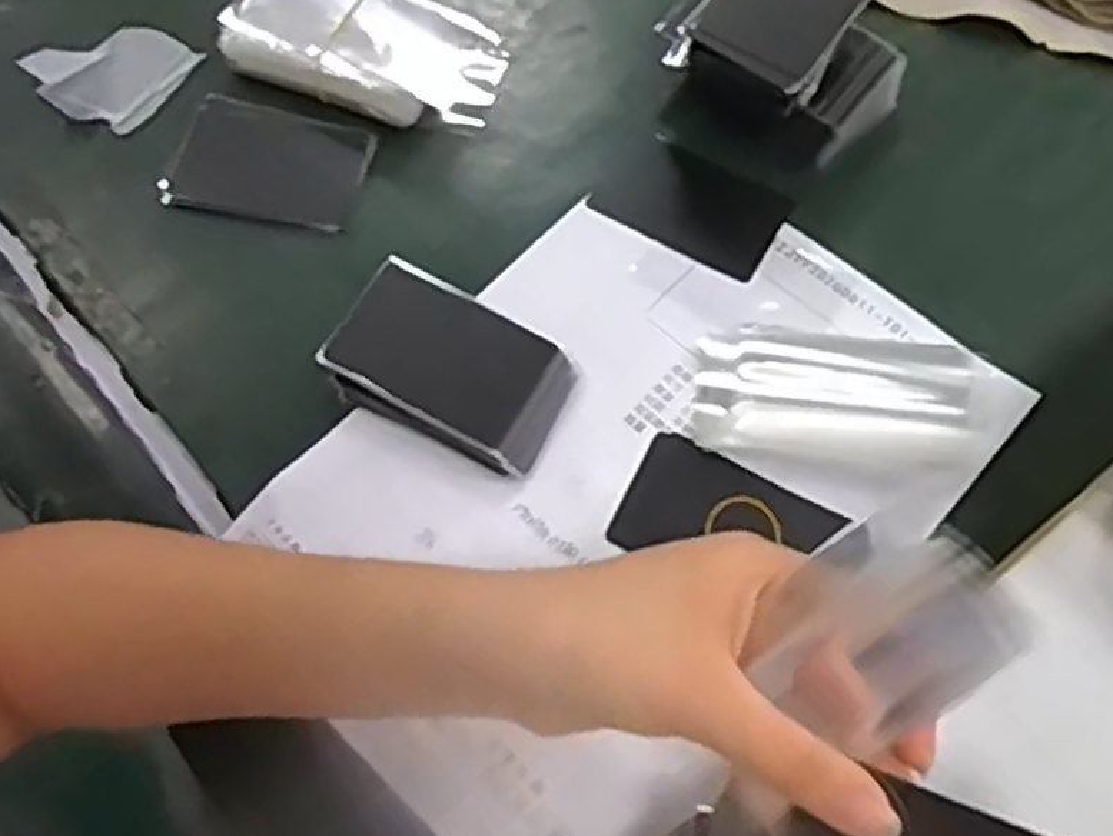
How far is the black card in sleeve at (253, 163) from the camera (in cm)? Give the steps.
Edges: (180, 146), (361, 188)
Physical size ≈ 8.8 cm
Size in pixels = √((361 - 180)² + (188 - 146)²) = 186 px
Focal length ≈ 1040 px
Distance from the camera = focal length × physical size / size in pixels = 1040 × 8.8 / 186 = 49.2 cm
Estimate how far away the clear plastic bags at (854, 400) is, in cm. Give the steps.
Edges: (690, 384), (986, 416)
Physical size ≈ 12.6 cm
Size in pixels = √((986 - 690)² + (416 - 384)²) = 298 px
Distance from the camera = focal length × physical size / size in pixels = 1040 × 12.6 / 298 = 44.0 cm
